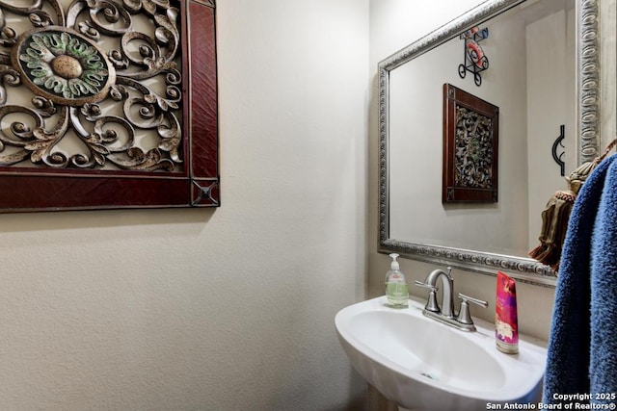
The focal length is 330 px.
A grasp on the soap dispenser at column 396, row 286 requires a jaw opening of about 7 cm.
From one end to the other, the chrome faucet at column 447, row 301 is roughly 20 cm.
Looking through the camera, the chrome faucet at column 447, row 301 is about 91 cm away.
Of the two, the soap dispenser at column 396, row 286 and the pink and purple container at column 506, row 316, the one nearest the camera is the pink and purple container.
